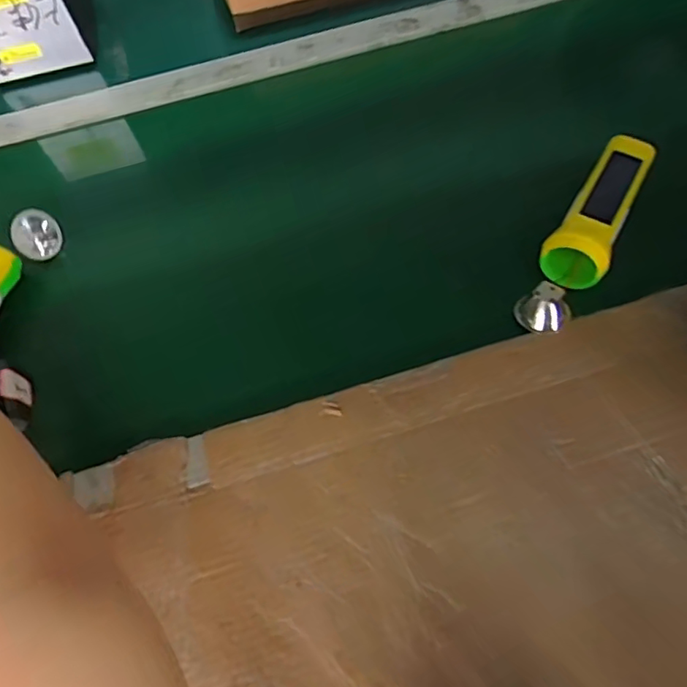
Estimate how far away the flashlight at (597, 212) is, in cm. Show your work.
Opposite edges: (636, 137), (561, 288)
Actual size ≈ 14.6 cm
Size in pixels = sqrt((636 - 561)^2 + (288 - 137)^2) = 169 px
Focal length ≈ 520 px
Distance from the camera = focal length * actual size / size in pixels = 520 * 14.6 / 169 = 44.9 cm
